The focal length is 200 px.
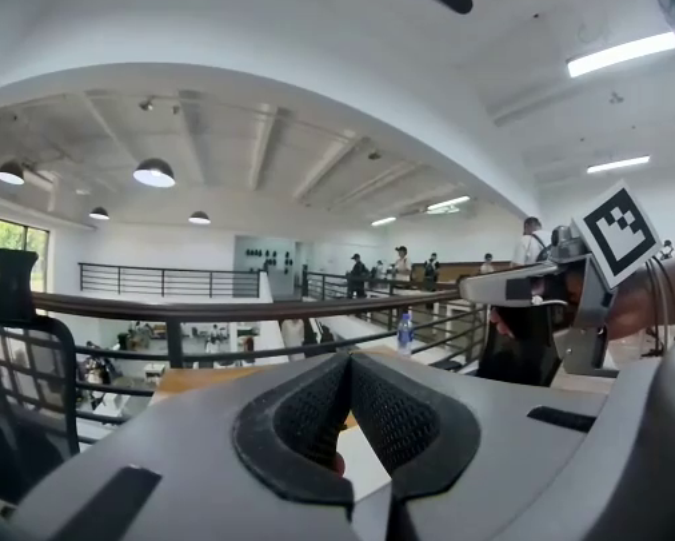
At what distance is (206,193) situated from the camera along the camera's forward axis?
15.852ft

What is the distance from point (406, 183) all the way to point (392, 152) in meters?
1.261

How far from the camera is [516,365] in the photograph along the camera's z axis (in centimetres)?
77.5

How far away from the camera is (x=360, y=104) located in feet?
3.391

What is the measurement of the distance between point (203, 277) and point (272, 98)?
548.5cm

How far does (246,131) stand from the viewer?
319.3 cm

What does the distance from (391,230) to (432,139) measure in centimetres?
515.3

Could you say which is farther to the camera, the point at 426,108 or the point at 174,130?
the point at 174,130

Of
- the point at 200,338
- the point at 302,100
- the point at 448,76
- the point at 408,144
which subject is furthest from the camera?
the point at 200,338

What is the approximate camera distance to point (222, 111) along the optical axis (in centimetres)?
257.9

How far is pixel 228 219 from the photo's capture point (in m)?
5.147

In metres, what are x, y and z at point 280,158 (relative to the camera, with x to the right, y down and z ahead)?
(-1.323, -2.563, 4.154)

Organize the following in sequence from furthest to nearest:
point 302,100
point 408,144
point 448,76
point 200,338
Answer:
point 200,338, point 448,76, point 408,144, point 302,100

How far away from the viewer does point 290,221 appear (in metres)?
5.801

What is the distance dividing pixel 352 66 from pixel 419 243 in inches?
210.46

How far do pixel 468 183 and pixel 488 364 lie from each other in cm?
186.4

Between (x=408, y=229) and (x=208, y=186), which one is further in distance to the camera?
(x=408, y=229)

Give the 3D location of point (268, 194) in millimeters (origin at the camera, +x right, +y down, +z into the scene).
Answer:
(-2037, -2218, 5531)

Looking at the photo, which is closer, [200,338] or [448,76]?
[448,76]

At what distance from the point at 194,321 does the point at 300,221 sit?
5454mm

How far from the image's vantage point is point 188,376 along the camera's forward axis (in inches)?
23.29

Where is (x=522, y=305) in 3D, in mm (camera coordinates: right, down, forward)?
(159, 33, 137)

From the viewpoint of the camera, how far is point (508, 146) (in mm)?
2416
